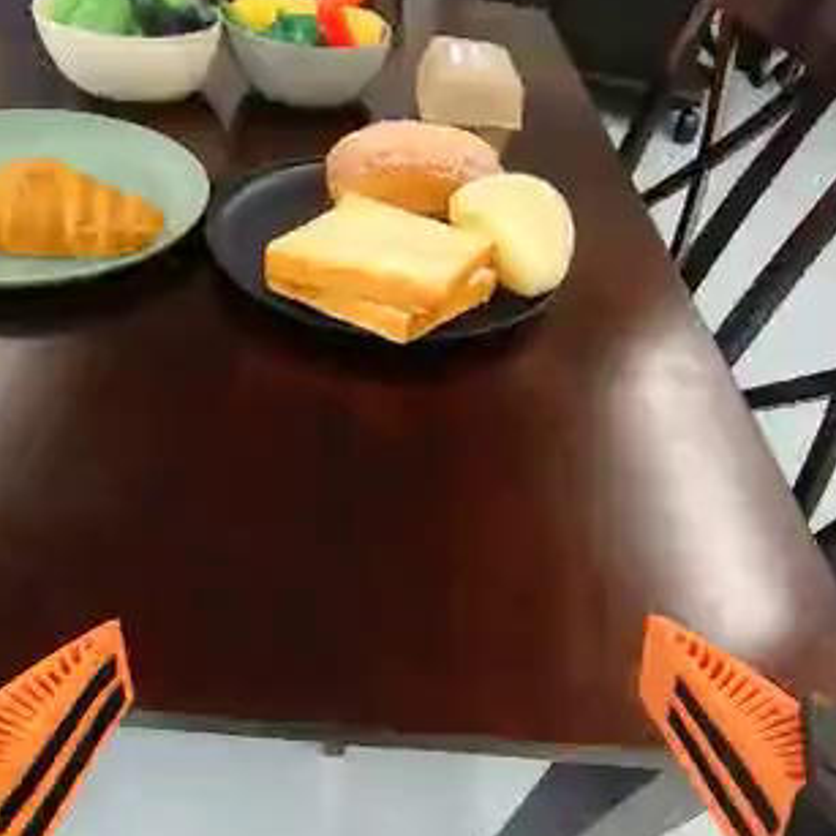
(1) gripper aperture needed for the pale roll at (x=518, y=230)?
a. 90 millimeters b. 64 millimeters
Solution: b.
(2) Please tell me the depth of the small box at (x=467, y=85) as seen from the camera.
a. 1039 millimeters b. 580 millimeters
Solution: b.
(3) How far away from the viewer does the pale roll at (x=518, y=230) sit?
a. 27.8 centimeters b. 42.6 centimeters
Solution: b.
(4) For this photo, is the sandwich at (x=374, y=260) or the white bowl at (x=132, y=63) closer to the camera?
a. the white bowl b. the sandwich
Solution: b.
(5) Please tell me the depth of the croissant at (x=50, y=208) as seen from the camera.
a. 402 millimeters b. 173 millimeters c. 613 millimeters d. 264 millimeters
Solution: a.
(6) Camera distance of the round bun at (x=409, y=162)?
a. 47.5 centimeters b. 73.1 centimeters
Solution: a.
